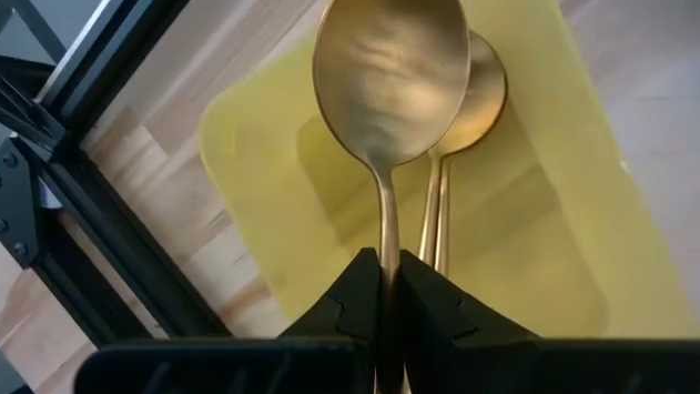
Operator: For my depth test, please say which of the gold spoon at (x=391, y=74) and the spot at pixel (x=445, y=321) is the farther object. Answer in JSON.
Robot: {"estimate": "gold spoon at (x=391, y=74)"}
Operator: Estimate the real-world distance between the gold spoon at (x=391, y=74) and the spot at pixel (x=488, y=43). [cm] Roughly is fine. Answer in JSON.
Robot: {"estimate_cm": 9}
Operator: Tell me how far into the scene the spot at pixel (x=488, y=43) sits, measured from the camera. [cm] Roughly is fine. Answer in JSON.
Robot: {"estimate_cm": 16}
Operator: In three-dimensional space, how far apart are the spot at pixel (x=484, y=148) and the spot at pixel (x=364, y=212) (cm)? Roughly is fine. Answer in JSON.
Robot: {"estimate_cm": 7}
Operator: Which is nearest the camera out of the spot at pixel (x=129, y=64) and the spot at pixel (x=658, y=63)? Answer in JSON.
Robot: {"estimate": "spot at pixel (x=658, y=63)"}
